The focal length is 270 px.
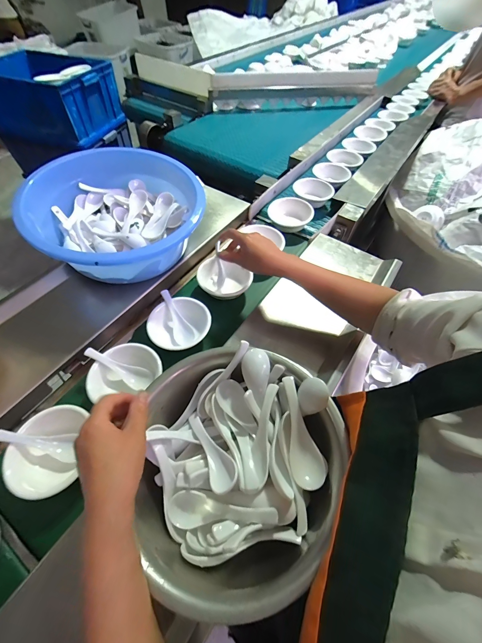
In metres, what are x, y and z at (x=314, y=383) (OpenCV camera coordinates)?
(0.085, 0.071, 0.316)

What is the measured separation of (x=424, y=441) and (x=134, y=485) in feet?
0.805

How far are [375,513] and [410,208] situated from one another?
112.0 centimetres

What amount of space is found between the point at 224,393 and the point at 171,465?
4.10 inches

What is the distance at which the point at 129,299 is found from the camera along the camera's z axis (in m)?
0.579

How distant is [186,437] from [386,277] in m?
0.491

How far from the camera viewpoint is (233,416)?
35.1 cm

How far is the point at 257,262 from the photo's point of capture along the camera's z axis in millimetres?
462

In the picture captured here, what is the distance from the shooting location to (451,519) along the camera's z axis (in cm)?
17.0

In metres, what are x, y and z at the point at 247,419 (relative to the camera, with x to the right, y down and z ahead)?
(0.008, 0.124, 0.346)

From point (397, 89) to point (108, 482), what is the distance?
175.3 centimetres

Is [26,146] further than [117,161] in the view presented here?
Yes

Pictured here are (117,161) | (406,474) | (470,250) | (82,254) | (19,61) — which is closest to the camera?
(406,474)

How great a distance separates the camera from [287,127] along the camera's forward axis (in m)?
1.230

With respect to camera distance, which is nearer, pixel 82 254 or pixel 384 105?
pixel 82 254

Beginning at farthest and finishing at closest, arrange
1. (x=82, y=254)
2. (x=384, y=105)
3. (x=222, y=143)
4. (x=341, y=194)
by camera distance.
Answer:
1. (x=384, y=105)
2. (x=222, y=143)
3. (x=341, y=194)
4. (x=82, y=254)

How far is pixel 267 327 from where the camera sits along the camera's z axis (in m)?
0.574

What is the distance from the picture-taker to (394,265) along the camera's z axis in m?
0.573

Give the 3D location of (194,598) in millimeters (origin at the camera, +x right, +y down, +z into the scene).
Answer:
(-39, 233, 231)

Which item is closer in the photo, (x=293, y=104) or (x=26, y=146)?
(x=293, y=104)

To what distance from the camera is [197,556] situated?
10.72 inches

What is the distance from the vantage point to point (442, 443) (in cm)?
20.0

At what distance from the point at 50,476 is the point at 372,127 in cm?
132.6
